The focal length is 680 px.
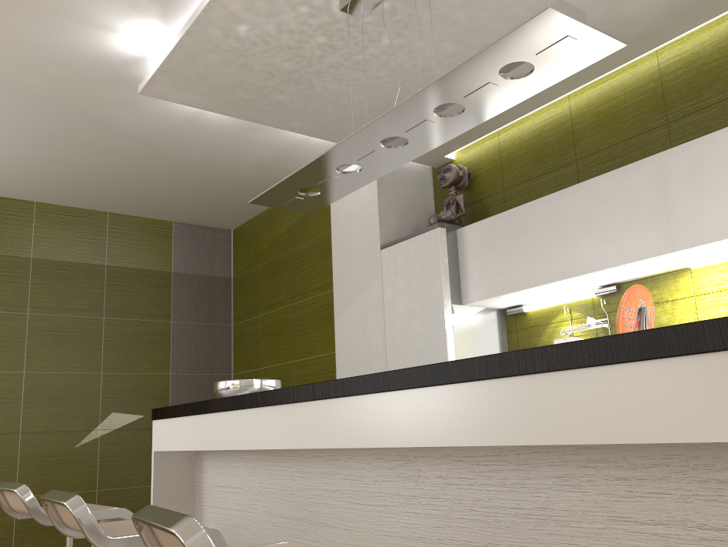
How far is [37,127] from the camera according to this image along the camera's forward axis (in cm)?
390

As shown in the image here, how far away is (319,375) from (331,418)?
262cm

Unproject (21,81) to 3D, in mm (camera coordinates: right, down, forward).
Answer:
(-1702, -950, 3415)

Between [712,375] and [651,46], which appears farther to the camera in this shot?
[651,46]

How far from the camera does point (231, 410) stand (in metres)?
2.54

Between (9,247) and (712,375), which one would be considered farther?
(9,247)

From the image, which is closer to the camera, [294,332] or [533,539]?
[533,539]

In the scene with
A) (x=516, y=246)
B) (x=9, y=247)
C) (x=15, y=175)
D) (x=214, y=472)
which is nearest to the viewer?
(x=214, y=472)

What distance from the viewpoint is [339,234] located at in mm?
4560

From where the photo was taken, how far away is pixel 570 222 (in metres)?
3.18

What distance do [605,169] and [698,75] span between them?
1.96 ft

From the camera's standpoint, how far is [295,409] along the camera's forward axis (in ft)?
7.09

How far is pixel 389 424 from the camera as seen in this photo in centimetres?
177

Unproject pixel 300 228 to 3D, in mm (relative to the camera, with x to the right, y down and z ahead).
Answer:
(-467, -332, 4998)

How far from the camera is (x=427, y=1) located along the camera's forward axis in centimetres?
276

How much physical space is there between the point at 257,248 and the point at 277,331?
783 mm

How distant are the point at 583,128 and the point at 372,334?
168 cm

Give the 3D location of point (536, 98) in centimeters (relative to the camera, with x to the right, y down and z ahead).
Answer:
(91, -93, 362)

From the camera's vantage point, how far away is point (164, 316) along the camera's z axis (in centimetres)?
546

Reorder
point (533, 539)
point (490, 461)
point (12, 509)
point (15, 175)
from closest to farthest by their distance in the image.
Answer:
1. point (533, 539)
2. point (490, 461)
3. point (12, 509)
4. point (15, 175)

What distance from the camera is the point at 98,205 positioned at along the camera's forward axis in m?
5.21

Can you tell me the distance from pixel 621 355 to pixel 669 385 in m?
0.10

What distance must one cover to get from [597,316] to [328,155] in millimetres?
1696
